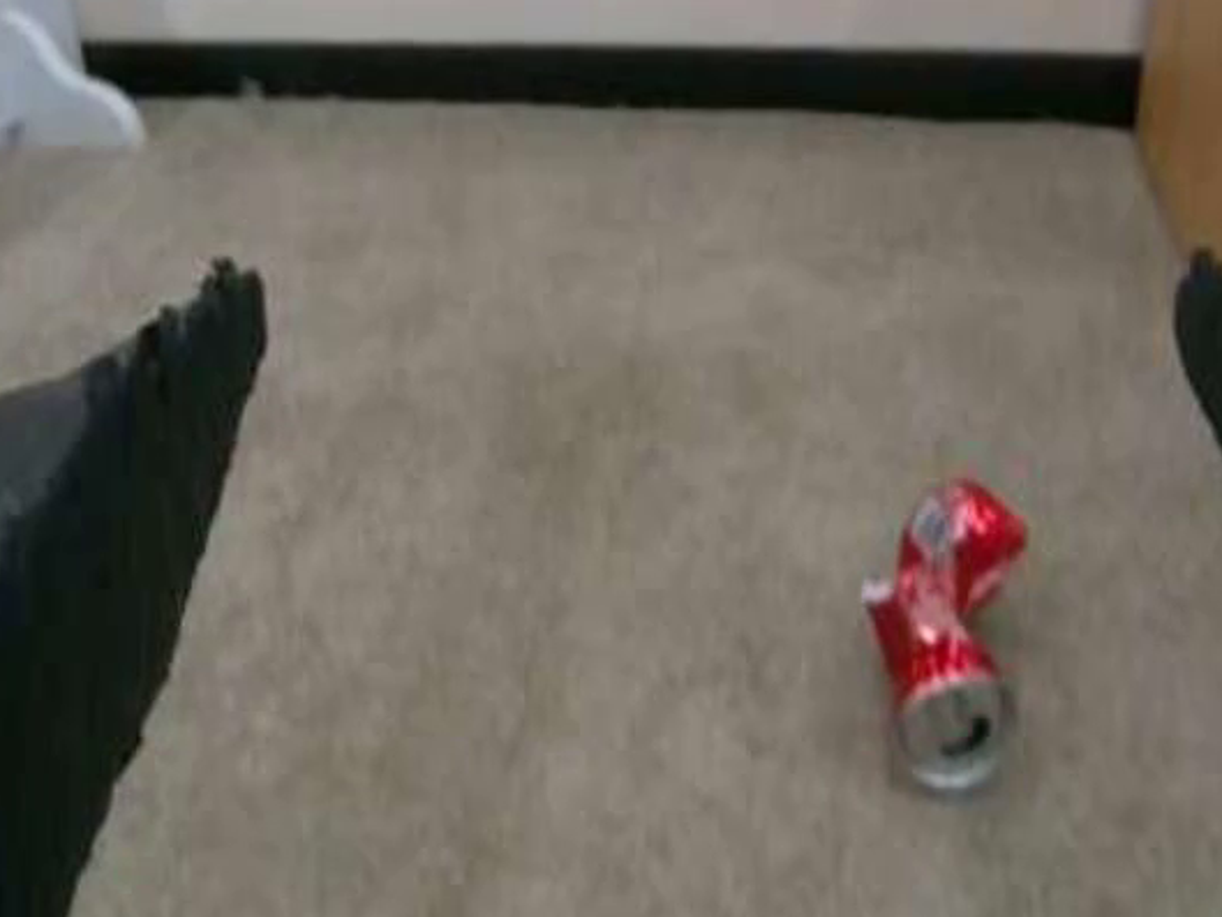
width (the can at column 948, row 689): 1.6 inches
